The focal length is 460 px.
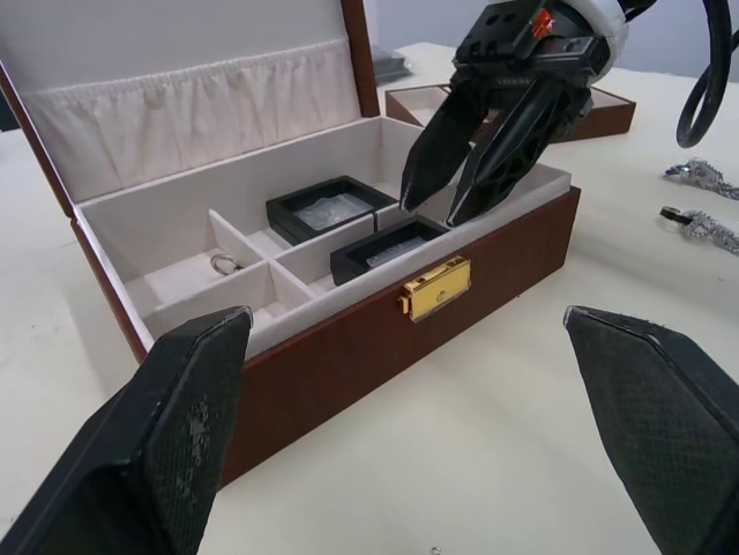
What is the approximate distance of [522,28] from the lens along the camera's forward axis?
189 millimetres

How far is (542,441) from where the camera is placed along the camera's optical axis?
178 mm

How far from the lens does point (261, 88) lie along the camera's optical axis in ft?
1.022

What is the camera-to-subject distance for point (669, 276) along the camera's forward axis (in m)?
0.259

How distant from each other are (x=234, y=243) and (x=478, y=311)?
0.473ft

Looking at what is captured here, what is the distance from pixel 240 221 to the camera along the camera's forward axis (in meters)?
0.302

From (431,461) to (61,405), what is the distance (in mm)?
168

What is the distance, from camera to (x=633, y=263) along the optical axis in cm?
27.2

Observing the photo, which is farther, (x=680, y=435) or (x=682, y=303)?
(x=682, y=303)

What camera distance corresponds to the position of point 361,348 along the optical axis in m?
0.184

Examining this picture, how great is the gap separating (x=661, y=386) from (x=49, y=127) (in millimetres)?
302

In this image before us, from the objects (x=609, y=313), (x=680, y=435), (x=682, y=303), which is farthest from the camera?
(x=682, y=303)

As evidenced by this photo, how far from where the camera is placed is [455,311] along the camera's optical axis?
215 millimetres

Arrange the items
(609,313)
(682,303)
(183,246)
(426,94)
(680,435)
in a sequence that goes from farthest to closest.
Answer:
(426,94)
(183,246)
(682,303)
(609,313)
(680,435)

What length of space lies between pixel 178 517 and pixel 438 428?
0.452ft

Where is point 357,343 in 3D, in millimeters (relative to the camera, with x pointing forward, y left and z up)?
(181, 6, -27)

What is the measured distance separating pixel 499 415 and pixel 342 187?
204 millimetres

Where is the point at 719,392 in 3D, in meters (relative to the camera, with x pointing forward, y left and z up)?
(0.061, -0.047, -0.016)

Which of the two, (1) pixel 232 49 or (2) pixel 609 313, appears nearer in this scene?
(2) pixel 609 313

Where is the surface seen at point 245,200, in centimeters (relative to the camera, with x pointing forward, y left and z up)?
(30.0, 8.3, 4.9)

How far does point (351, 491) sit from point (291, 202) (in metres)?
0.202

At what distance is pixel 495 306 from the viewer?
0.240 metres

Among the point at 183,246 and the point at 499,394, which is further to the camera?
the point at 183,246
